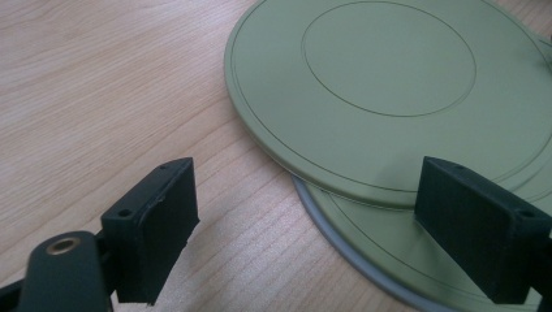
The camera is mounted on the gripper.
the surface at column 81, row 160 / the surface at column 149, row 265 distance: 9 cm
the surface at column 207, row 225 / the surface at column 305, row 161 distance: 5 cm
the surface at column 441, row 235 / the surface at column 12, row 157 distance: 17 cm
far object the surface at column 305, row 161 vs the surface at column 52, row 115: The surface at column 52, row 115
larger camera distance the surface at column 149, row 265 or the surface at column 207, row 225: The surface at column 207, row 225
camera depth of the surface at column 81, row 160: 13 cm
